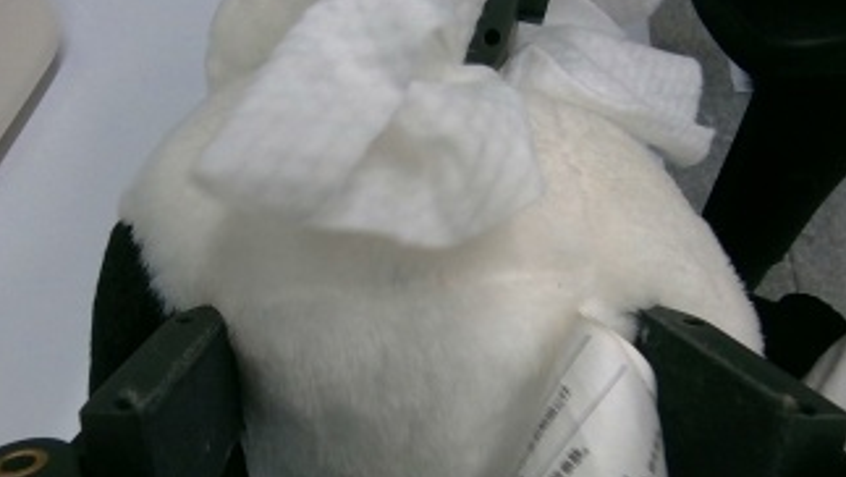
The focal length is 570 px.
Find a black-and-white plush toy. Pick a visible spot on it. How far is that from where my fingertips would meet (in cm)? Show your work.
Where the fingertips would meet: pixel (428, 336), depth: about 11.4 cm
Black-and-white plush toy: pixel (409, 205), depth: about 9.1 cm
Forward = object depth - fingertip depth = 9.1 - 11.4 = -2.3 cm
Right of the fingertips: about -0.5 cm
Down from the fingertips: about -2.2 cm
Straight-line distance = sqrt(forward^2 + right^2 + down^2) = sqrt((-2.3)^2 + (-0.5)^2 + (-2.2)^2) = 3.2 cm
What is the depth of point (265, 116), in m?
0.078
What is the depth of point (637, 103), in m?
0.123
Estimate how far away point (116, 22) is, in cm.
31.2
